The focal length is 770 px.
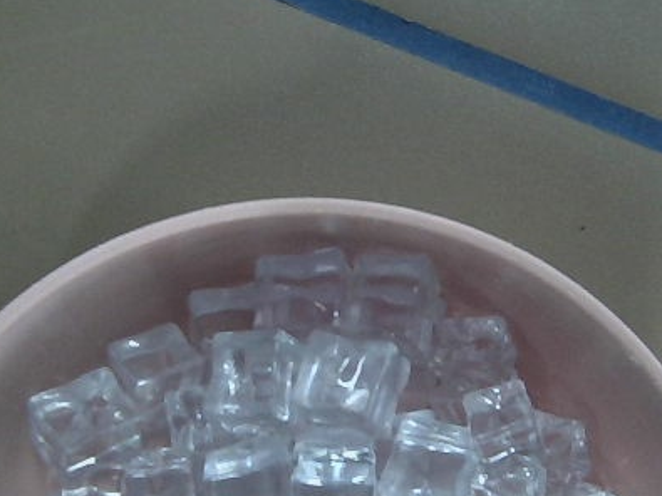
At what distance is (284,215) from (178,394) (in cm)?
7.7

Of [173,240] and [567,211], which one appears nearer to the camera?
[173,240]

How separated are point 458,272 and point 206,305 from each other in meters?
0.07

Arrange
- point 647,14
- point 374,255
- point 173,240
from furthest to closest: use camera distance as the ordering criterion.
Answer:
1. point 647,14
2. point 374,255
3. point 173,240

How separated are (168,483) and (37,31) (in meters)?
0.16

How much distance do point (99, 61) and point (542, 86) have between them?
5.85 inches

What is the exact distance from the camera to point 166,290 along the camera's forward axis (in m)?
0.21

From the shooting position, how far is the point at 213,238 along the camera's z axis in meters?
0.18

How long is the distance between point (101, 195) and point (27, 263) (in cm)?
3.5

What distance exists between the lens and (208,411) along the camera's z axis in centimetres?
20.7

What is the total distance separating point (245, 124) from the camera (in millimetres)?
265

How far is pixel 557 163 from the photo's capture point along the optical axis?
0.871ft

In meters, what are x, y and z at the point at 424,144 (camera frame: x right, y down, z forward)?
(0.032, -0.035, 0.265)

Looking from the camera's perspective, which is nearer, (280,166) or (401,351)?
(401,351)

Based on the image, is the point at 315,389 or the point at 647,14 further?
the point at 647,14

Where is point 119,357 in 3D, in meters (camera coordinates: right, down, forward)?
(-0.061, 0.032, 0.221)

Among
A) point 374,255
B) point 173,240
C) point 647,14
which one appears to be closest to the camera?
point 173,240

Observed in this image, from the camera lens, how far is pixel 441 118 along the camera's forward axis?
0.870 feet

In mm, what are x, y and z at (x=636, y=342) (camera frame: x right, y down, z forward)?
(67, 21, 169)

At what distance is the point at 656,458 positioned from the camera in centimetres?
18.6

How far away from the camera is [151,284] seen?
0.649ft

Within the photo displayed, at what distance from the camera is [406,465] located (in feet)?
0.67

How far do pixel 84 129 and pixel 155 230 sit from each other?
115mm
